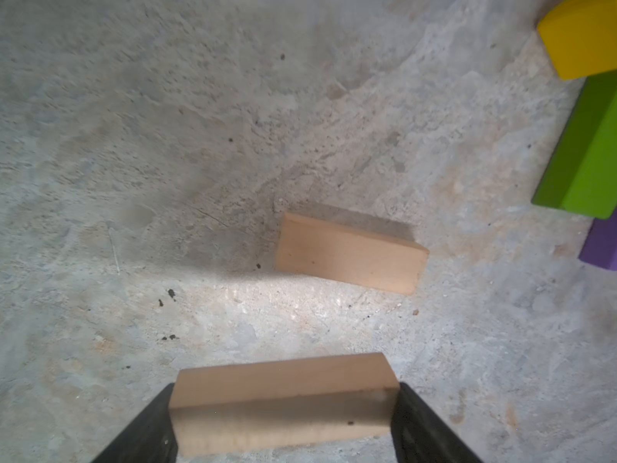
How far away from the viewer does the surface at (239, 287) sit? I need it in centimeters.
13.8 cm
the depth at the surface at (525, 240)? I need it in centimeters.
16.0 cm
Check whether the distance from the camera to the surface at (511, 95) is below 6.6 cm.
No
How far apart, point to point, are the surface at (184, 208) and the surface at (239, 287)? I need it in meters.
0.048 m
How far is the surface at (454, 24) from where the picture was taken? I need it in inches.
4.9 in
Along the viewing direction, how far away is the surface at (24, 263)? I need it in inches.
4.6 in
